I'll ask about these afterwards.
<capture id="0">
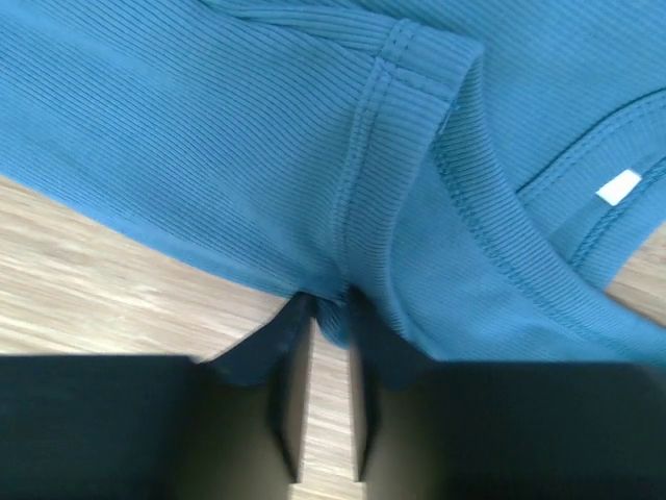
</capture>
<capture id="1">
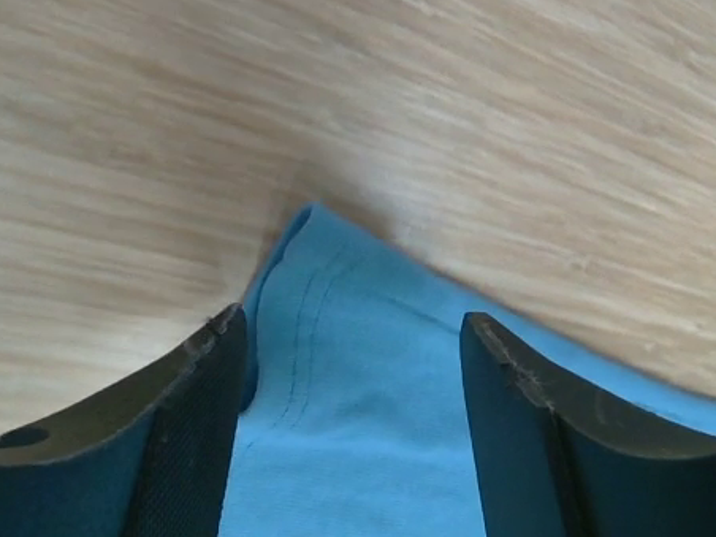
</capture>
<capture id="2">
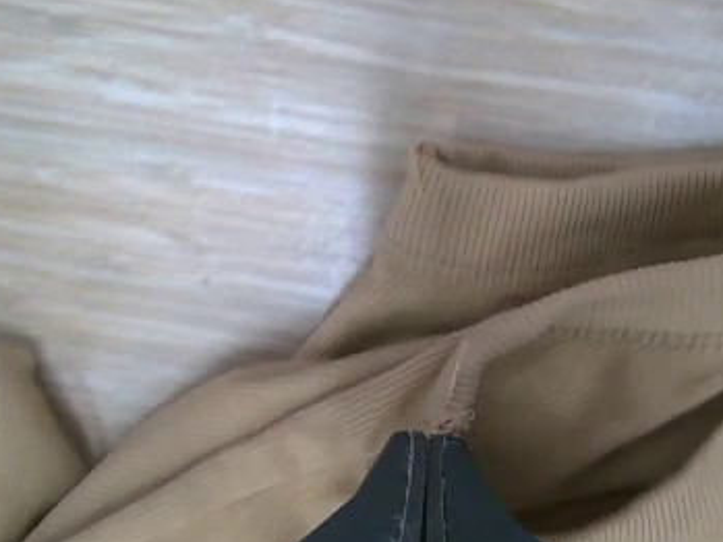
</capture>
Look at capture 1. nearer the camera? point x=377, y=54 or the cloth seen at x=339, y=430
point x=377, y=54

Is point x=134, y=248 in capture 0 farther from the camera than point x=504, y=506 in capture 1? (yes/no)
yes

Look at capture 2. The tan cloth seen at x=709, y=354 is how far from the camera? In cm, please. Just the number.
15.2

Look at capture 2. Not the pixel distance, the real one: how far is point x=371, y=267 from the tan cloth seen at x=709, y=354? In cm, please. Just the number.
7.2

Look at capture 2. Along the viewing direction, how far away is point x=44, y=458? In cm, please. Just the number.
20.4

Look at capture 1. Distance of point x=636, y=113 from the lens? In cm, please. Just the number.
17.8

